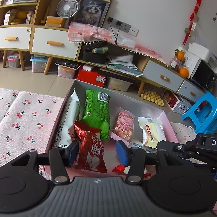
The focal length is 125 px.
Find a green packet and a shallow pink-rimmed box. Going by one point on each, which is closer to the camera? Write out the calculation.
Green packet: at (96, 111), depth ≈ 20.9 cm
Shallow pink-rimmed box: at (168, 123), depth ≈ 27.9 cm
Compare the depths: 20.9 < 27.9
Answer: green packet
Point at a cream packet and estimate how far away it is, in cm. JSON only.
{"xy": [151, 132], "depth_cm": 24.2}
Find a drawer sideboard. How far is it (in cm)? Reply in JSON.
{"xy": [48, 43], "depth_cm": 74.8}
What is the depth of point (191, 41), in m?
0.906
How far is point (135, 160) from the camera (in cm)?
8.1
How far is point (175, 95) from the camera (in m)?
1.189
